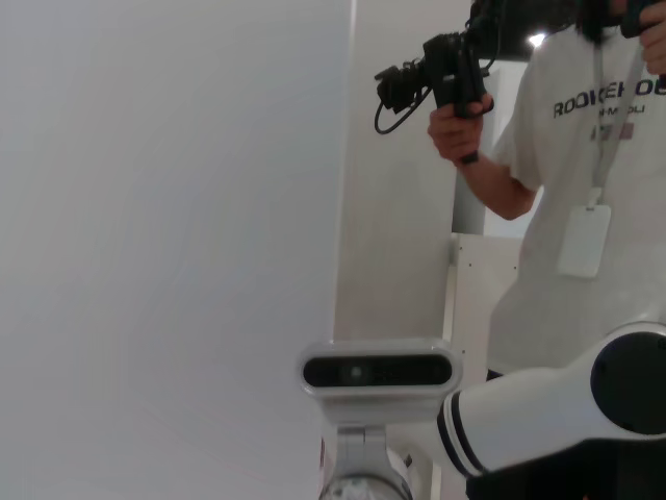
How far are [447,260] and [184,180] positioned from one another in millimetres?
1215

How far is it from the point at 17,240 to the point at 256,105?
30.1cm

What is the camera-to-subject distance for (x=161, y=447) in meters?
0.73

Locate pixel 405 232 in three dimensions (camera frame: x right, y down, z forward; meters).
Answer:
(0.222, -0.058, 1.769)

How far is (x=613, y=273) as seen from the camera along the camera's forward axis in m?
0.86

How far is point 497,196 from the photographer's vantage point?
3.628 ft

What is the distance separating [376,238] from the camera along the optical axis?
1.76 m

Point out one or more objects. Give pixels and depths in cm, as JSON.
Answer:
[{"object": "person", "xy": [568, 186], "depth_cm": 97.6}]

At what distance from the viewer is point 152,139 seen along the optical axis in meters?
0.69

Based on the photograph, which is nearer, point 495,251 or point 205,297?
point 205,297

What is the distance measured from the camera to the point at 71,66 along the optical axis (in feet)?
2.26

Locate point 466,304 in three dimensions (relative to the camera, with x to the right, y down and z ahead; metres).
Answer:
(0.396, 0.143, 1.784)

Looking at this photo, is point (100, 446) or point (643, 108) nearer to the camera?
point (100, 446)

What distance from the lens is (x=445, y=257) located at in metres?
1.80

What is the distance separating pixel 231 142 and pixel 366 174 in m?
1.08

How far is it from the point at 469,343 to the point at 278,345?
1.15 meters

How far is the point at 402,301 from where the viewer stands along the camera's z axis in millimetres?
1794

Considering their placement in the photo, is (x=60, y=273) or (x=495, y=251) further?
(x=495, y=251)
